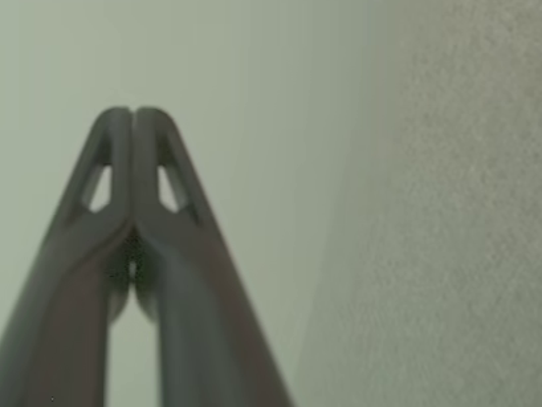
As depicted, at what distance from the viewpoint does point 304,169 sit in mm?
922

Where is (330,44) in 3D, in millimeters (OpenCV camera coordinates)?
(70, -187, 780)

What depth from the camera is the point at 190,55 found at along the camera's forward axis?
768 millimetres

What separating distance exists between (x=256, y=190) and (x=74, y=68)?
0.320 meters

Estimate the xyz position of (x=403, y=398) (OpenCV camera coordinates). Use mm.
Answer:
(65, 99, 376)

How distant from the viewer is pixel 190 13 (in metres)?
0.728

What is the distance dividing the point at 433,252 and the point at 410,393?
0.263 feet

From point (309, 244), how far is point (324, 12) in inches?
15.77

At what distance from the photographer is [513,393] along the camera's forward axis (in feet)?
0.891

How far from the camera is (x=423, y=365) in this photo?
350 millimetres

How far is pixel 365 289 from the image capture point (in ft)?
1.457

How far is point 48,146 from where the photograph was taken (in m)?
0.835

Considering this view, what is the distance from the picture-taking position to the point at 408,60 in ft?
1.212

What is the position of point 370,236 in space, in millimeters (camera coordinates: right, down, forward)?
(60, 20, 442)

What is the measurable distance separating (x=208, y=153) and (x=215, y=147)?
0.013 metres

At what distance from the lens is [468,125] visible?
299 mm
